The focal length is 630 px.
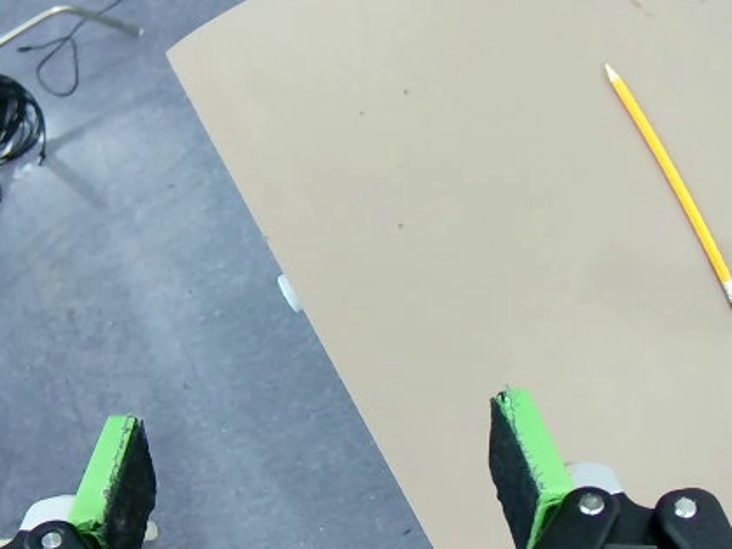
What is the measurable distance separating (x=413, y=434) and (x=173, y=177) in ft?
4.006

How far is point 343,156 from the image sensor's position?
1.324 feet

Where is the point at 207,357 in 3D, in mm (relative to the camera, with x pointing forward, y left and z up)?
(1287, 329, -175)

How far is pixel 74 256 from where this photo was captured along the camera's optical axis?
1403mm

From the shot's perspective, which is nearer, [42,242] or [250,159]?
[250,159]

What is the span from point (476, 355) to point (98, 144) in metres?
1.406

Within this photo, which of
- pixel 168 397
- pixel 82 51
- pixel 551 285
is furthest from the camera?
pixel 82 51

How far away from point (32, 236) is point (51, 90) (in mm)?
451

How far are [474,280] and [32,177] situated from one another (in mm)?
1485

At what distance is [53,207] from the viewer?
4.770ft

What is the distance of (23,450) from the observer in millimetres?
1271

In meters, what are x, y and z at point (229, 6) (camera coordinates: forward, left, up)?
(1.563, 0.353, 0.718)

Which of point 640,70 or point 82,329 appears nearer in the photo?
point 640,70

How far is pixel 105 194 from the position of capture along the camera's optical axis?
1.442m

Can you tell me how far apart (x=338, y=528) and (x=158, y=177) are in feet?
2.920

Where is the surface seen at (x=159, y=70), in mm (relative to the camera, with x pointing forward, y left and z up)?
(1532, 531, 532)

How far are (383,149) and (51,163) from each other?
1.391 metres

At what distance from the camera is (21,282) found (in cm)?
140.2

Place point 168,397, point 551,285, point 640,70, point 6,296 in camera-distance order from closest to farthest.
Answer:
point 551,285 < point 640,70 < point 168,397 < point 6,296

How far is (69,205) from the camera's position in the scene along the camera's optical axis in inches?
57.03

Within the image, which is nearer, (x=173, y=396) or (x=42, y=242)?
(x=173, y=396)

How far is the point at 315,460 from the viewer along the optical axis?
1.198 m

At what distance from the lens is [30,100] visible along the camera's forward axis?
5.117 ft
